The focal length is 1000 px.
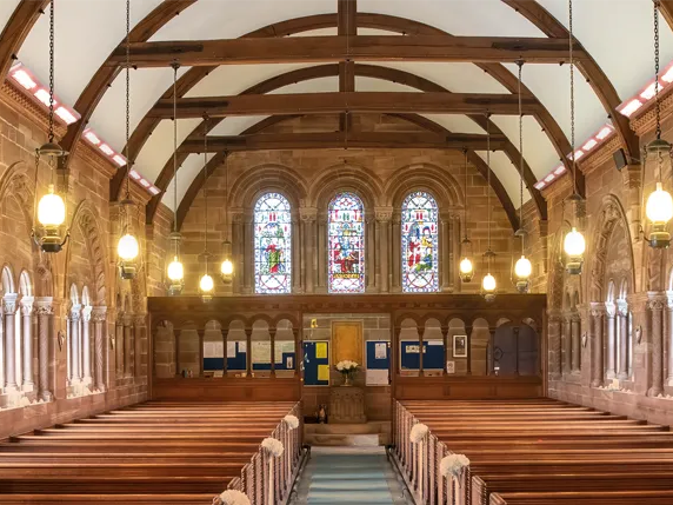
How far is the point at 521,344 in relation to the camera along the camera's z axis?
76.4ft

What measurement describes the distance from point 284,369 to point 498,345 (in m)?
5.00

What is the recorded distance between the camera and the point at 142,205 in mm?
19948

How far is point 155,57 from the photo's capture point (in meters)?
13.6

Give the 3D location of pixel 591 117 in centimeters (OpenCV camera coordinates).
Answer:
(410, -218, 1611)

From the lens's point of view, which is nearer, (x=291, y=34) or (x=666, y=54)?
(x=666, y=54)

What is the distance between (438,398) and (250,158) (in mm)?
7521

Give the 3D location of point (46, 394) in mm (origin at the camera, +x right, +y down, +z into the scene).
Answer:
(-4079, 2003, 14153)

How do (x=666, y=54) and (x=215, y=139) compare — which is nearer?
(x=666, y=54)

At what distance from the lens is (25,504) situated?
6831mm

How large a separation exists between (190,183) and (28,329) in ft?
32.8

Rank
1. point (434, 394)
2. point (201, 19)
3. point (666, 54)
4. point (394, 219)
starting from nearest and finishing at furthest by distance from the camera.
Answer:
point (666, 54) < point (201, 19) < point (434, 394) < point (394, 219)

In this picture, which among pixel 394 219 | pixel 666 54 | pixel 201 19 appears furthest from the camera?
pixel 394 219

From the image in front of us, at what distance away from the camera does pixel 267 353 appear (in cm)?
2335

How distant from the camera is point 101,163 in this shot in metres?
16.5

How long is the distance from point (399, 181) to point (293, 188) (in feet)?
8.27

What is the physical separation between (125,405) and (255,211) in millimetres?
6817

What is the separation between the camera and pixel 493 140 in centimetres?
2067

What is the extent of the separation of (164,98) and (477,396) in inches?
336

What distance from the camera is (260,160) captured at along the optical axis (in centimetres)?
2382

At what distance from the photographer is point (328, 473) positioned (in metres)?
17.0

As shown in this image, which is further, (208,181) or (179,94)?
(208,181)

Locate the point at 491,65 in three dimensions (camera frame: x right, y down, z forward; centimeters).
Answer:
(259, -313, 1675)
